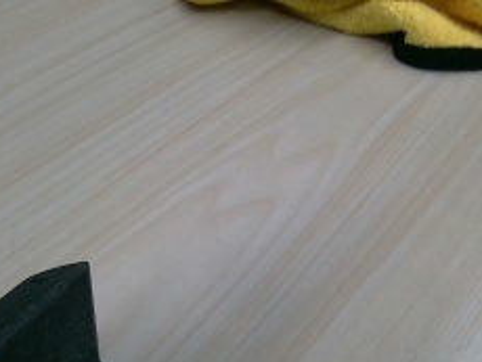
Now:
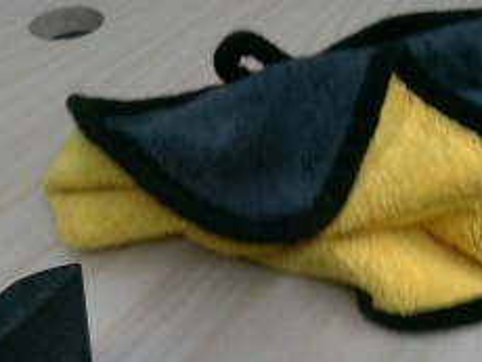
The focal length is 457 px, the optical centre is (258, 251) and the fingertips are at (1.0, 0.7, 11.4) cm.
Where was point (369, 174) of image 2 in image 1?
out of view
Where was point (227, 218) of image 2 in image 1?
out of view
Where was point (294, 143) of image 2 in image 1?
out of view
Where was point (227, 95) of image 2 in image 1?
out of view
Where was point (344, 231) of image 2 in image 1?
out of view
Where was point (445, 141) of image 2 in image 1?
out of view
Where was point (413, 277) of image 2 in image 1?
[437, 23]
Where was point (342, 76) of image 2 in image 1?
out of view
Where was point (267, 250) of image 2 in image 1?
[331, 7]
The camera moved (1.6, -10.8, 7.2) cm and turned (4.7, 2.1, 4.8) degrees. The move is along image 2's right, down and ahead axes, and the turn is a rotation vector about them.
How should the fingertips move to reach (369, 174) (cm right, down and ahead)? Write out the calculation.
In image 1: out of view, so can't triangulate
Depth ≈ 16.1 cm
Right of the camera = (x - centre x) × depth / focal length = (369 - 258) × 16.1 / 457 = 3.9 cm
Down from the camera = (y - centre y) × depth / focal length = (174 - 251) × 16.1 / 457 = -2.7 cm
Offset = (right, down, depth) - fingertips = (3.9, -2.7, 16.1) - (1.0, 0.7, 11.4) = (2.9, -3.4, 4.7) cm
Would the fingertips close on that exact spot? no
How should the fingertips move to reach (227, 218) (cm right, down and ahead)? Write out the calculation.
In image 1: out of view, so can't triangulate
Depth ≈ 14.9 cm
Right of the camera = (x - centre x) × depth / focal length = (227 - 258) × 14.9 / 457 = -1.0 cm
Down from the camera = (y - centre y) × depth / focal length = (218 - 251) × 14.9 / 457 = -1.1 cm
Offset = (right, down, depth) - fingertips = (-1.0, -1.1, 14.9) - (1.0, 0.7, 11.4) = (-2.0, -1.8, 3.5) cm
Would the fingertips close on that exact spot? no
